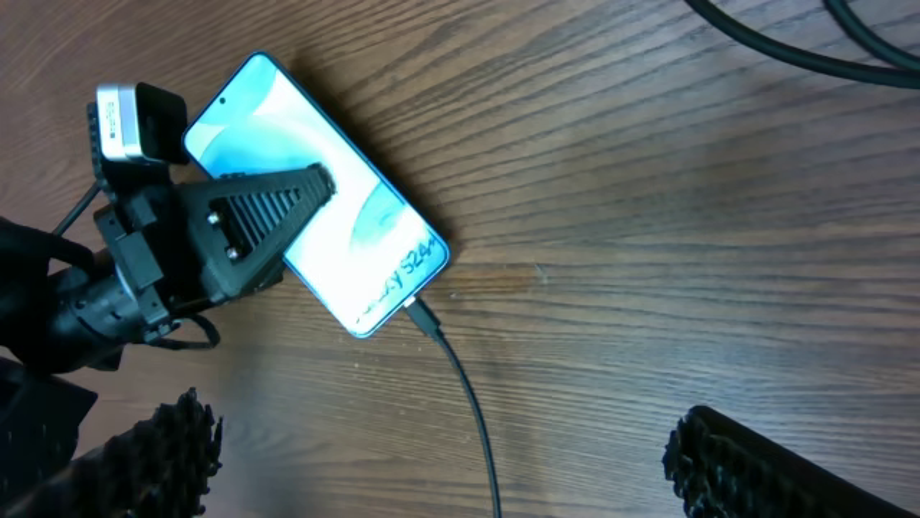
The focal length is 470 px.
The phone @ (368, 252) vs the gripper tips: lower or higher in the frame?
higher
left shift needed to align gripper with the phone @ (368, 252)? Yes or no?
yes
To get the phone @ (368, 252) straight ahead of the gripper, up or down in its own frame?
down
